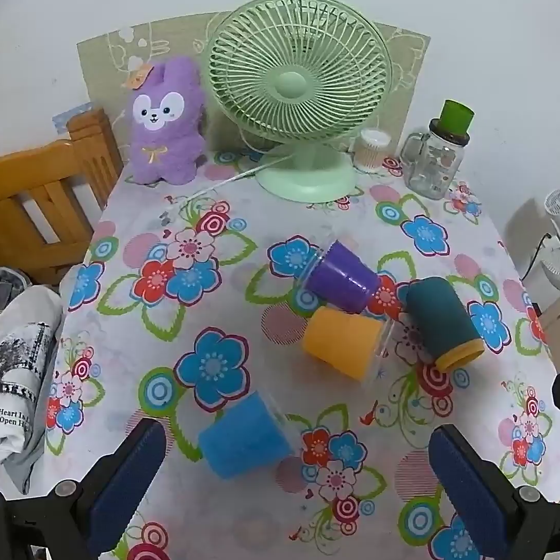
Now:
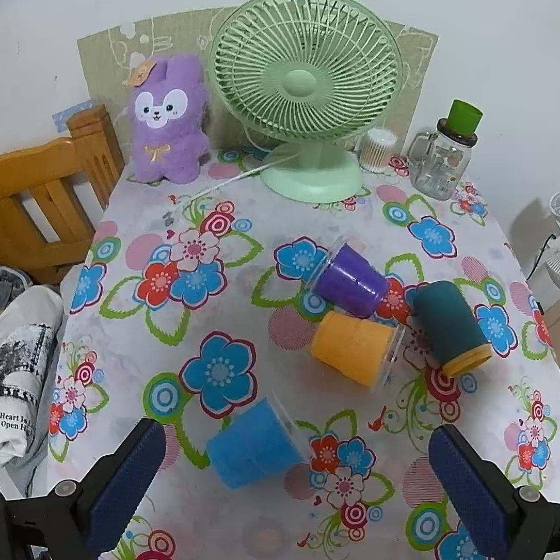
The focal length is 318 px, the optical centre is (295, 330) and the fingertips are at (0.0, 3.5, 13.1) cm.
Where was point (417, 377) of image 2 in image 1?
[409, 372]
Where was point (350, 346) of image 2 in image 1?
[342, 341]
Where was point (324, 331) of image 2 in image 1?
[316, 326]
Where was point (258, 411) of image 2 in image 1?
[250, 404]
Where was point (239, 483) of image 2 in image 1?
[229, 474]
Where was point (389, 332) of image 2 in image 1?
[380, 326]
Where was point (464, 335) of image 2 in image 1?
[457, 330]
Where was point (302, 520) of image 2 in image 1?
[293, 512]
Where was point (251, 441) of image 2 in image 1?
[243, 433]
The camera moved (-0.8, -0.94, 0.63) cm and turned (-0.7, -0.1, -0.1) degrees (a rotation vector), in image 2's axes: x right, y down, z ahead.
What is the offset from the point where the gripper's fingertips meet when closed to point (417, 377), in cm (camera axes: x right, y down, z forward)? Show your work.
Match in image 1: (409, 372)
Lens distortion: small
With the camera's turn undone = (409, 372) rotated by (0.7, 0.1, 0.1) degrees = (409, 368)
Disparity in y = 368 - 377 = -9 px, too small to triangulate
Estimated depth ~ 34.8 cm
Right of the camera ~ 14.2 cm
Down from the camera ~ 5.5 cm
From the fingertips = (right, down, depth) - fingertips = (14.2, 5.5, 34.8) - (0.0, 3.5, 13.1) = (14.2, 2.0, 21.7) cm
Would closing now pinch that exact spot? no
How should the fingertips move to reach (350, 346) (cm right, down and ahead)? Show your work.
Match in image 1: (342, 341)
Lens distortion: small
With the camera's turn undone = (342, 341) rotated by (0.7, 0.1, 0.1) degrees = (343, 337)
Disparity in y = 337 - 346 = -9 px, too small to triangulate
Estimated depth ~ 29.8 cm
Right of the camera = (x - centre x) * depth / focal length = (350 - 295) * 29.8 / 318 = 5.2 cm
Down from the camera = (y - centre y) * depth / focal length = (346 - 330) * 29.8 / 318 = 1.5 cm
From the fingertips = (right, down, depth) - fingertips = (5.2, 1.5, 29.8) - (0.0, 3.5, 13.1) = (5.2, -2.0, 16.7) cm
Would closing now pinch that exact spot? no
